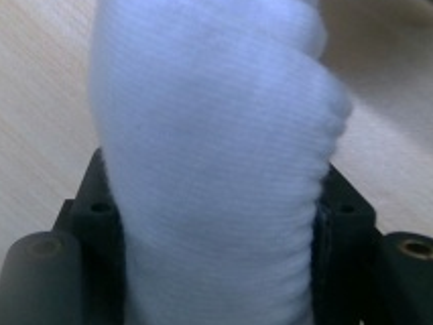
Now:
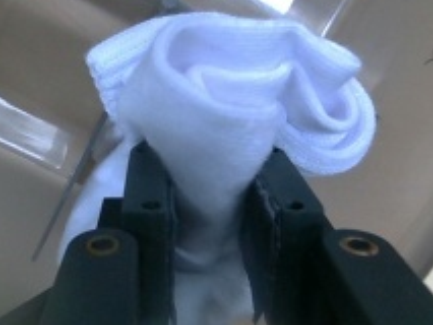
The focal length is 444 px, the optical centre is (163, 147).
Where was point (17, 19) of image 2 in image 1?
out of view
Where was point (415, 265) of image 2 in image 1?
on the gripper
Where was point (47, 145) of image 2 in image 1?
out of view
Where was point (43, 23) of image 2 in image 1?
out of view
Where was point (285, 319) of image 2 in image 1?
on the gripper
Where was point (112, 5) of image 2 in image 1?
out of view
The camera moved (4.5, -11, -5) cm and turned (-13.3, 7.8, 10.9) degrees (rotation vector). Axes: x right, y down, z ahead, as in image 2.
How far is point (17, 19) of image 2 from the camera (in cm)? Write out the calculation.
Match in image 1: out of view, so can't triangulate
Depth: about 14.5 cm
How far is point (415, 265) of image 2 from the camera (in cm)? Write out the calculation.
Match in image 1: it moves with the camera, so can't triangulate
Depth: about 8.4 cm
